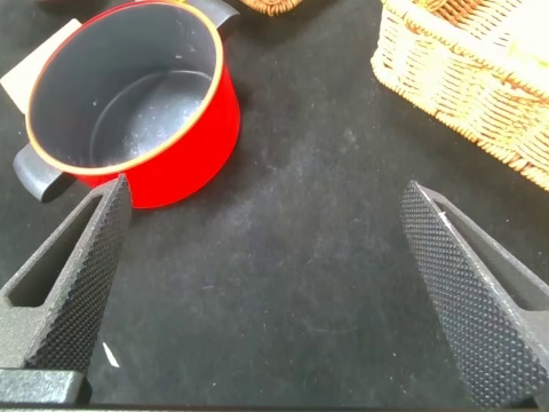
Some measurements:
> How far into the scene is the point at x=173, y=98, counting from the camera?
Depth: 31.4 centimetres.
> How far into the scene is the point at x=271, y=314, counting from the camera?
Depth: 23.1 centimetres.
> How far into the scene is the point at x=435, y=239, counting from the camera?
Depth: 11.7 centimetres.
